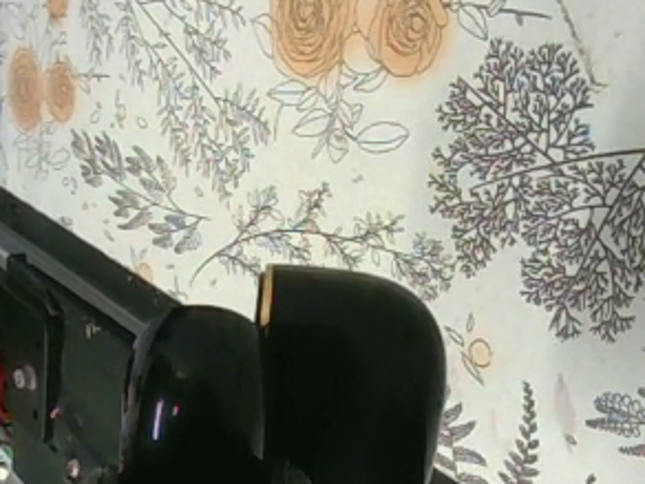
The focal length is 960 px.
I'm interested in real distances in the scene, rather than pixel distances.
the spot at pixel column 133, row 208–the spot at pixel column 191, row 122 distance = 56 mm
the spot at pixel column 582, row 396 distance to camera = 236 mm
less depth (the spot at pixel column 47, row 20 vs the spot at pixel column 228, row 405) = The spot at pixel column 228, row 405
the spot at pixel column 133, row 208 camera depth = 393 mm
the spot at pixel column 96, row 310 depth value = 430 mm
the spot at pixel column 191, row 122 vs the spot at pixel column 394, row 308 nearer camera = The spot at pixel column 394, row 308
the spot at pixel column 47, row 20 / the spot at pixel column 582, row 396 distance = 308 mm
